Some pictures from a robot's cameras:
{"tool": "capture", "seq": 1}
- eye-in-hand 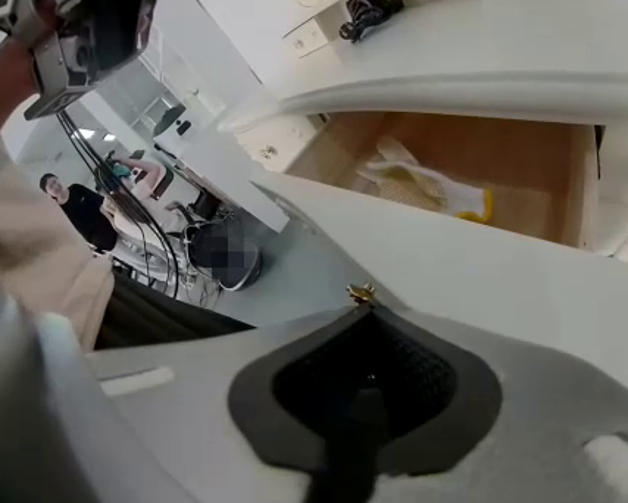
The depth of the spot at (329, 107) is 0.203 m.
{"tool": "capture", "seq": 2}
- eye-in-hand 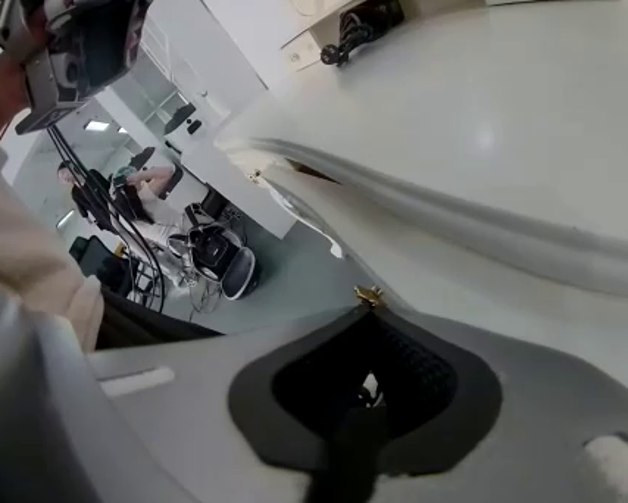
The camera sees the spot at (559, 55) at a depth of 0.042 m.
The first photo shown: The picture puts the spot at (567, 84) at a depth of 0.039 m.
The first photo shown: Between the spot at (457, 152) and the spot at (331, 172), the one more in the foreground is the spot at (457, 152).
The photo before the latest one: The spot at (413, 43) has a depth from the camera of 0.140 m.
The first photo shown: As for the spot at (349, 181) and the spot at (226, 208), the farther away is the spot at (226, 208).
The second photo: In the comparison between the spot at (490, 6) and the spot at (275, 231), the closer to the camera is the spot at (490, 6).
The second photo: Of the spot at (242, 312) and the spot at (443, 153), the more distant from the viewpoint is the spot at (242, 312).
